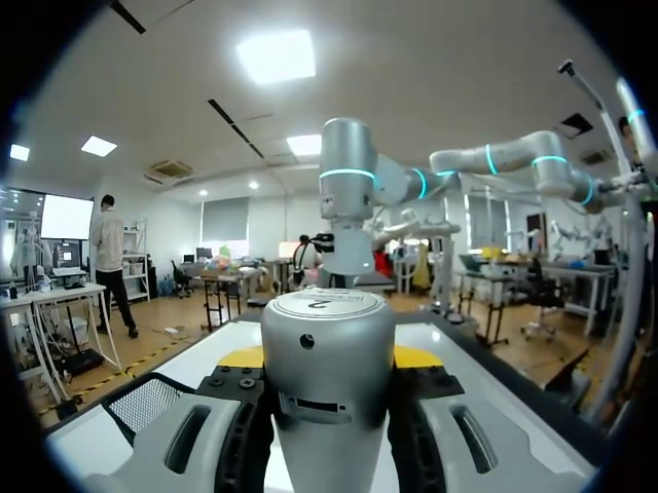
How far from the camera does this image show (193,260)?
16.662 feet

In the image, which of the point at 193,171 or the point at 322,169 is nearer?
the point at 322,169

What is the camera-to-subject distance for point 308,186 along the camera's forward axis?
4899mm

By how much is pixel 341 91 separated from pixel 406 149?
5.700ft

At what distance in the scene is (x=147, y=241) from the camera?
11.964 feet

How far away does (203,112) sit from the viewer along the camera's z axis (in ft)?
6.008

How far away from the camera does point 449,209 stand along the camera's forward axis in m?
4.903

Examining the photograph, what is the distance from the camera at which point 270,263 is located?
480.4 cm

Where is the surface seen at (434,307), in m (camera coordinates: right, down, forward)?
(1.106, 0.593, 2.178)

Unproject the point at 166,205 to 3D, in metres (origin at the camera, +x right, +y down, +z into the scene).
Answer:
(-4.199, -1.204, 4.156)

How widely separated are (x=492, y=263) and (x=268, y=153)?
190.97 inches

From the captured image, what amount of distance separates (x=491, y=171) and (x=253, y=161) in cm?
388.3

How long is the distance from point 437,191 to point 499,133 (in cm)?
290.8

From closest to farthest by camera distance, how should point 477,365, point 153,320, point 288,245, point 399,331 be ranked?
point 477,365, point 399,331, point 153,320, point 288,245

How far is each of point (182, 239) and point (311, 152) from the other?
411.1 centimetres

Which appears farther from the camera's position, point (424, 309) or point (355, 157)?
point (424, 309)

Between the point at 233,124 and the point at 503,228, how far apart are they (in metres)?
5.901

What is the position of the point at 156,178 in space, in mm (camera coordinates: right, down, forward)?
(-3735, -1601, 3244)

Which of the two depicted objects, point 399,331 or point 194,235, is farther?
point 194,235

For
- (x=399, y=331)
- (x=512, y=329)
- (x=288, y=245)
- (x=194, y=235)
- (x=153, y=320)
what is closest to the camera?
(x=399, y=331)

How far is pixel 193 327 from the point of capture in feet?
7.841

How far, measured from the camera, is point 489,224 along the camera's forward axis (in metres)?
4.181

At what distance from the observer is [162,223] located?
4101 millimetres
